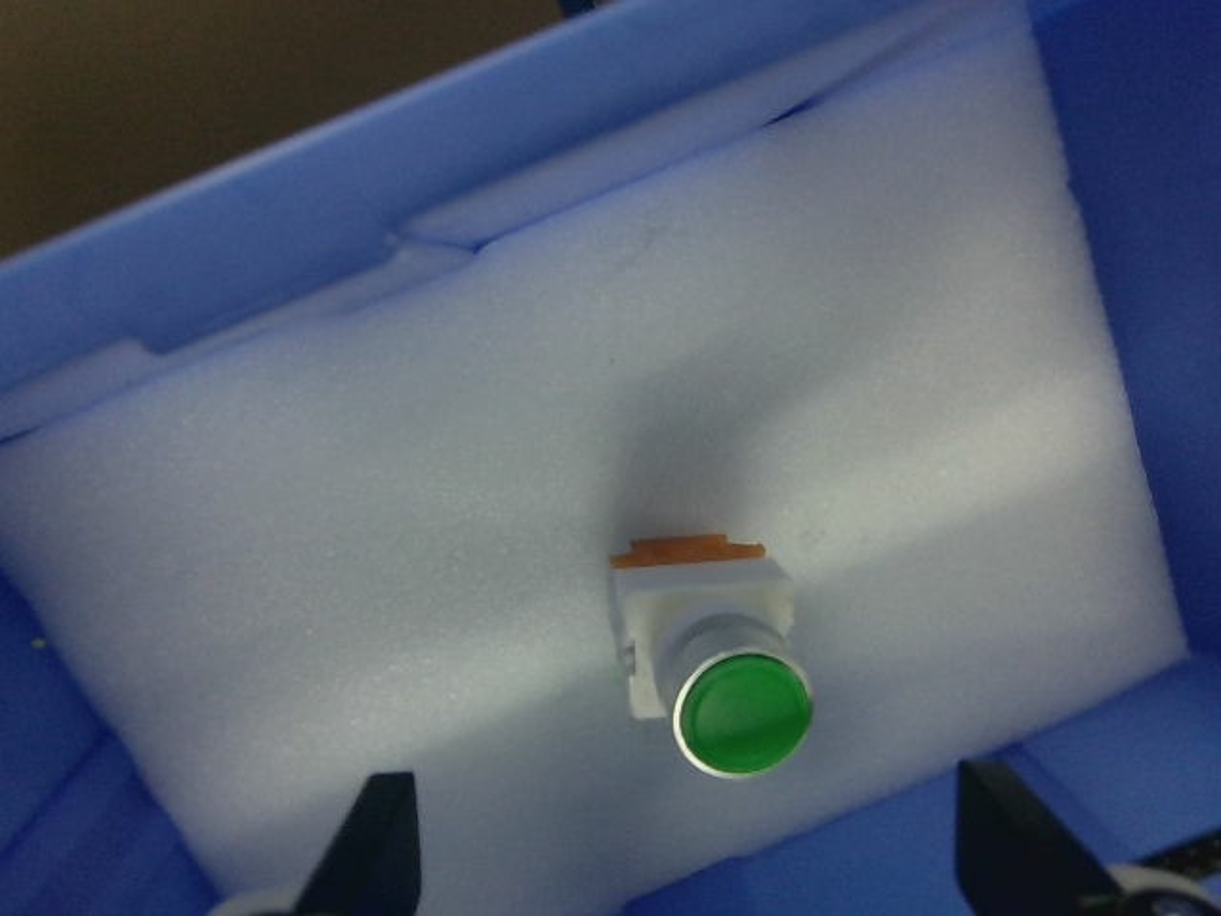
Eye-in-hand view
What does the button measure across? Use cm. Answer in a sentence.

From the image, the width of the button is estimated at 2.9 centimetres.

Tell me the distance from the camera to the button. Use cm. Tell me briefly.

From the lens, the button is about 18.4 centimetres away.

